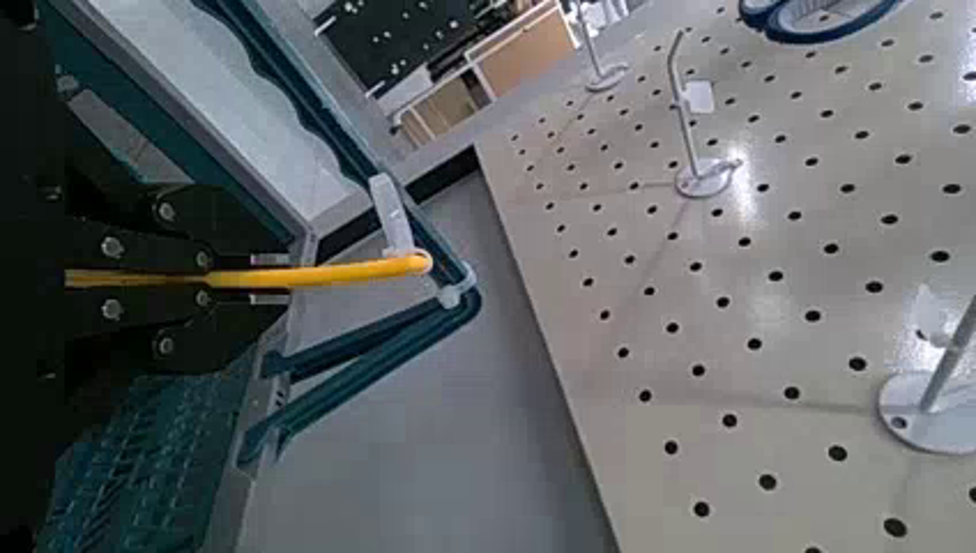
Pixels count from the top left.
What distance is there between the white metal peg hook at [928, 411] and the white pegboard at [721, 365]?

Roughly 7.7 cm in a straight line.

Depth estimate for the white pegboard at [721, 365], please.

The white pegboard at [721, 365] sits about 24.1 cm away.

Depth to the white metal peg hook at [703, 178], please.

About 31.4 cm from the camera.

